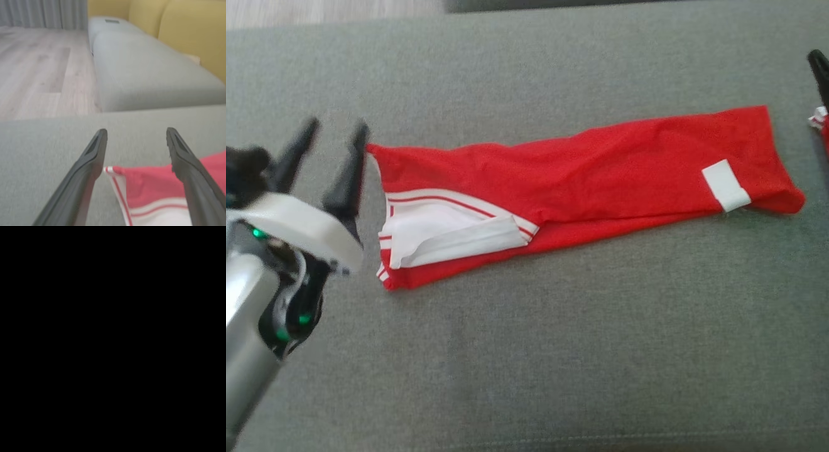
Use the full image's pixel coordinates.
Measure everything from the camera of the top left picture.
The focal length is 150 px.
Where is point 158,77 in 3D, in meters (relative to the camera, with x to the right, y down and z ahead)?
(0.189, -0.149, 0.627)

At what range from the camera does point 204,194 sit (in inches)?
2.15

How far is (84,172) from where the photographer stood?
7.2cm

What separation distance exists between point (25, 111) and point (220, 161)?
1055 mm

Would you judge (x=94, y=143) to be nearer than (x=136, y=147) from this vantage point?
Yes

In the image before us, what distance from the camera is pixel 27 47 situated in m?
2.080

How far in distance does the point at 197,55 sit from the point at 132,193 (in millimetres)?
1012

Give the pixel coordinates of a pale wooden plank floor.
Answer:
(13, 69)

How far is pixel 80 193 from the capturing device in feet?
0.210

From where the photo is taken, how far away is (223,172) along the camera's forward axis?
0.206 metres

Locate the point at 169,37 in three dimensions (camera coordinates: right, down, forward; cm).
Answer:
(47.6, -64.0, 125.7)

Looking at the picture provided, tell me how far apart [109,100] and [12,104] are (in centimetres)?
74.9

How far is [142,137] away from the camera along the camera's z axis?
0.309m

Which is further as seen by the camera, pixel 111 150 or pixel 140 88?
pixel 140 88

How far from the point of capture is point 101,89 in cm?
79.5

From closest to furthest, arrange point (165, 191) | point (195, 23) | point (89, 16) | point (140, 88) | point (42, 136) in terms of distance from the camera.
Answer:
point (165, 191) → point (42, 136) → point (140, 88) → point (195, 23) → point (89, 16)

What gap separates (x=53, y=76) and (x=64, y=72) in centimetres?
11.7

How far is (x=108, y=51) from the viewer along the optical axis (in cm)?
92.6
